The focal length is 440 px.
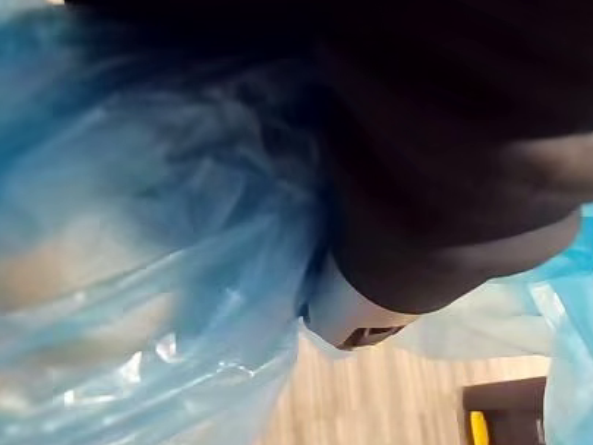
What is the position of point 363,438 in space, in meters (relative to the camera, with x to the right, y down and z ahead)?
(0.154, 0.497, 0.966)

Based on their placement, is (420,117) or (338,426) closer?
(420,117)

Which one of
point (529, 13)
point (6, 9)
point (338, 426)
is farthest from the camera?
point (338, 426)

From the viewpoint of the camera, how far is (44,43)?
102 millimetres

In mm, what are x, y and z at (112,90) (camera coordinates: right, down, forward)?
(-37, -26, 97)

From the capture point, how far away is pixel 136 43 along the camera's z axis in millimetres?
97

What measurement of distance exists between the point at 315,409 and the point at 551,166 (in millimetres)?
942

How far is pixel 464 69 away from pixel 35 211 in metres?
0.081

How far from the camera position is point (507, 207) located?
70 millimetres

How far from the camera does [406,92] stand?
0.068 meters

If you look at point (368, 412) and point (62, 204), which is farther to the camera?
point (368, 412)

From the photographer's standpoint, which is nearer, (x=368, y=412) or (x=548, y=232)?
(x=548, y=232)

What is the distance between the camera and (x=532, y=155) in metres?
0.063

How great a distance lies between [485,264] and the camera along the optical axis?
8.2 cm

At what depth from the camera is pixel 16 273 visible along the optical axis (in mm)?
89

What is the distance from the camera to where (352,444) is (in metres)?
0.945

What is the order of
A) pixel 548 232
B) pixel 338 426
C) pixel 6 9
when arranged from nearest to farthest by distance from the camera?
pixel 548 232, pixel 6 9, pixel 338 426

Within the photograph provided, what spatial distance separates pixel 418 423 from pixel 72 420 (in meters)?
1.196

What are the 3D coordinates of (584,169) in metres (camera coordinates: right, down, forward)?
(0.044, -0.008, 0.064)

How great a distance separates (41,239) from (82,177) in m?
0.016

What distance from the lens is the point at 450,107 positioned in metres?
0.065

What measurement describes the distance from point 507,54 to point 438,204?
2.6 centimetres

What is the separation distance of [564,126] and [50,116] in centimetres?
9.6
